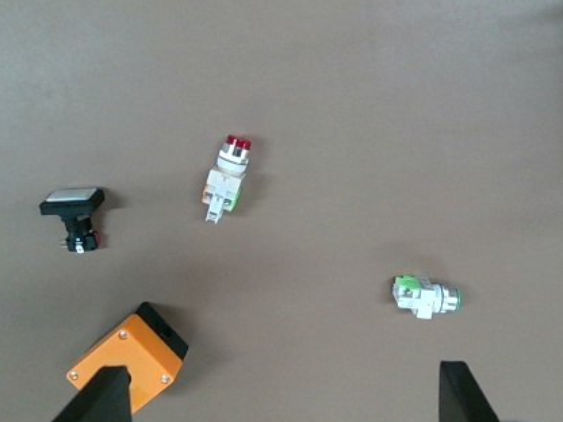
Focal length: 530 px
the spot at (x=412, y=254) z distance from camera = 533 millimetres
the spot at (x=57, y=195) depth (from camera) = 519 millimetres
the spot at (x=48, y=37) depth (from camera) = 503 millimetres
sensor-to-spot at (x=92, y=223) distance = 547 millimetres
the spot at (x=311, y=307) distance from viewpoint = 554 millimetres
depth reading for the spot at (x=375, y=268) = 539 millimetres
the spot at (x=426, y=83) depth value = 489 millimetres
the spot at (x=311, y=307)–the spot at (x=57, y=195) distance = 275 millimetres
